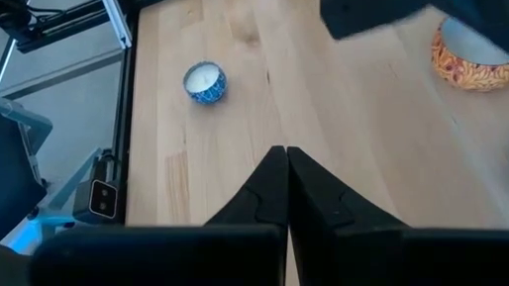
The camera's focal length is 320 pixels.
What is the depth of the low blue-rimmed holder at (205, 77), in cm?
45.7
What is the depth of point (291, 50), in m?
0.497
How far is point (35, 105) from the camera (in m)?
1.948
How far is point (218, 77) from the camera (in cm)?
46.4
